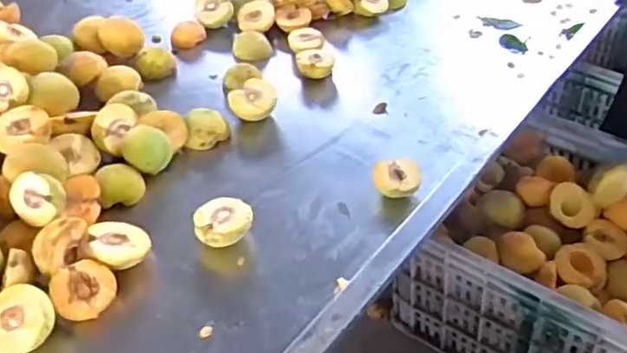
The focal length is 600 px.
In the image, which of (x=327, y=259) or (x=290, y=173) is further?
(x=290, y=173)

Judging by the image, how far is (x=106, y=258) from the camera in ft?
2.03

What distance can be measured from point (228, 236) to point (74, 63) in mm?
369

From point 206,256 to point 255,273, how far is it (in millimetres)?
61

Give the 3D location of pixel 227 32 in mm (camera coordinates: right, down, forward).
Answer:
(-136, -230, 973)

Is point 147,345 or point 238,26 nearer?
point 147,345

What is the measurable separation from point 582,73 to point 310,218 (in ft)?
2.30

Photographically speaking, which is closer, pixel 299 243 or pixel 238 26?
pixel 299 243

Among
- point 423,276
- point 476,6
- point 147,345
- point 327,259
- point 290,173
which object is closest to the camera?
point 147,345

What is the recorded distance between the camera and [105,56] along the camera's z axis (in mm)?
896

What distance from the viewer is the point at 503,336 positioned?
2.780ft

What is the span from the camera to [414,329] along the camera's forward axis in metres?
0.99

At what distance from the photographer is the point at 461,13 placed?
101.0 cm

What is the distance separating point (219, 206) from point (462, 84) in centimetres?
42.5

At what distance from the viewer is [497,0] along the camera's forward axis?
1.06 meters

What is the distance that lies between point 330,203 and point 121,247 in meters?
0.24

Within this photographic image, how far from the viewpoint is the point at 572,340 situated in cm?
74.7

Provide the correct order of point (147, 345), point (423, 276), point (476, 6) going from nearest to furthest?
1. point (147, 345)
2. point (423, 276)
3. point (476, 6)

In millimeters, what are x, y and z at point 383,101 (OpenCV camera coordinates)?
(100, -106, 841)

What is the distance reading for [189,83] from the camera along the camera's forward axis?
2.865ft

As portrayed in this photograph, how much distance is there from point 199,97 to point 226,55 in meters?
0.11

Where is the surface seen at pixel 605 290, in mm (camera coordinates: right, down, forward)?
(413, 162, 816)

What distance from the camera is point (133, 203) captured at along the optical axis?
28.60 inches
